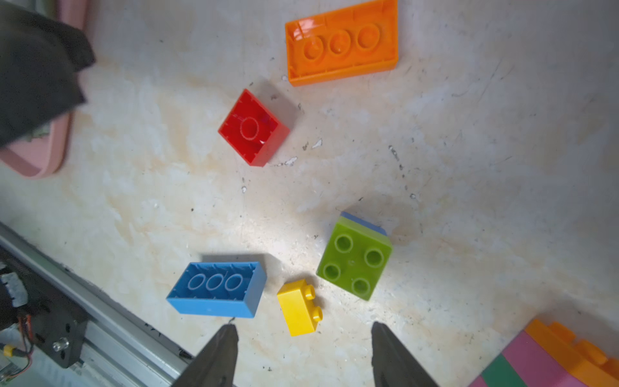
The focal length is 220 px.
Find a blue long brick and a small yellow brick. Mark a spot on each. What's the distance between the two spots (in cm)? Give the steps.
Blue long brick: at (217, 288), depth ≈ 15.4 cm
Small yellow brick: at (300, 307), depth ≈ 15.1 cm
Offset in the image plane ≈ 6.0 cm
Depth offset = 15.4 − 15.1 = 0.3 cm
Distance = √(offset in the image plane² + depth offset²) = √(6.0² + 0.3²) = 6.0 cm
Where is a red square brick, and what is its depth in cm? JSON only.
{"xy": [254, 127], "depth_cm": 14.0}
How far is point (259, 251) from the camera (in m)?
0.17
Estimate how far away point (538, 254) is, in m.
0.12
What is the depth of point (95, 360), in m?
0.23
